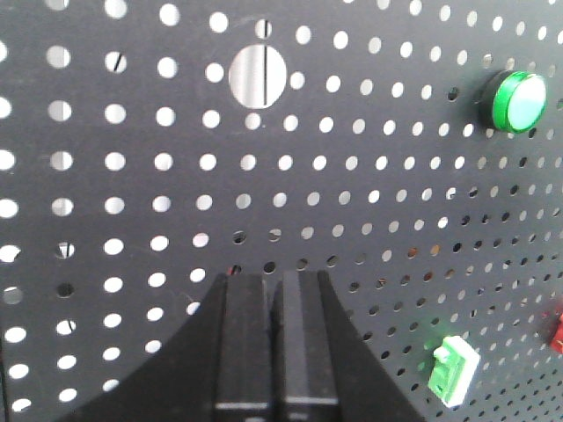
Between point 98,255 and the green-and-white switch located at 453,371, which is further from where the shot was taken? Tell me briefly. the green-and-white switch located at 453,371
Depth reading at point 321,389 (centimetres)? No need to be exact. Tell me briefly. 7 cm or so.
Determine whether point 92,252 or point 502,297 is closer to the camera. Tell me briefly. Point 92,252 sits closer.
